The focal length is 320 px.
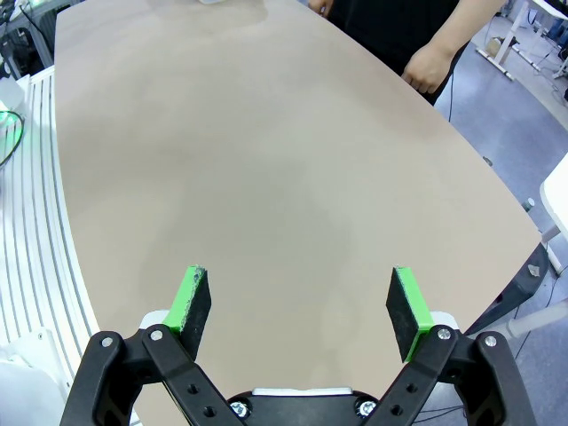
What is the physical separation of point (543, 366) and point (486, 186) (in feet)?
4.67

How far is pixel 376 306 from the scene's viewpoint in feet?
1.10

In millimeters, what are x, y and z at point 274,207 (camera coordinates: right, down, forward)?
(-13, -15, 385)

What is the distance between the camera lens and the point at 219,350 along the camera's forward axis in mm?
300

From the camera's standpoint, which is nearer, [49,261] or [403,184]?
[403,184]

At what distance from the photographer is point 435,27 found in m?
0.58

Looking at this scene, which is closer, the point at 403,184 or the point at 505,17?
the point at 403,184

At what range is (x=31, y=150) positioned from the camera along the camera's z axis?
578mm

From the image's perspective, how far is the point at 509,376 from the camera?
68 millimetres

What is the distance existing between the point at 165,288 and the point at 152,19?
0.63 m

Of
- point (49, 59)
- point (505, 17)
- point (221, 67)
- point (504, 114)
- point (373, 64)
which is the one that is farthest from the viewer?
point (505, 17)

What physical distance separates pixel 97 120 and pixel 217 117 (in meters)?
0.20

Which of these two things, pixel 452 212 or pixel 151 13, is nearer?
pixel 452 212

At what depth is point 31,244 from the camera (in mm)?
473

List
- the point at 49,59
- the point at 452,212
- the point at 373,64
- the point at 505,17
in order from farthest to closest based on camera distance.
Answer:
1. the point at 505,17
2. the point at 49,59
3. the point at 373,64
4. the point at 452,212

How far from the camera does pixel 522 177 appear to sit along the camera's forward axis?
169.8 centimetres

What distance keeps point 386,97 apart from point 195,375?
539mm

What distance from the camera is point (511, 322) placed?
2.449 ft

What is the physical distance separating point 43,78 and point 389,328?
3.591 feet

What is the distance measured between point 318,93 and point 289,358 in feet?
1.30

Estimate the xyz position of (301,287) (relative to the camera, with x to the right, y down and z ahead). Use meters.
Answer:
(0.017, 0.073, 0.340)

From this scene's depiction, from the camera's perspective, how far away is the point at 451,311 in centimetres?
33.7

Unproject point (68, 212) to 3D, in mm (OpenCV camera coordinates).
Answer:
(-286, -10, 356)
